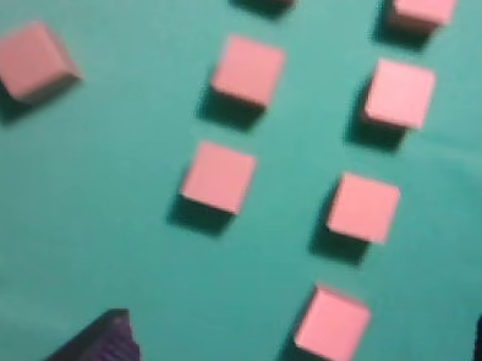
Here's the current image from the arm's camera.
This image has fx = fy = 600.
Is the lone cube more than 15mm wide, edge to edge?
yep
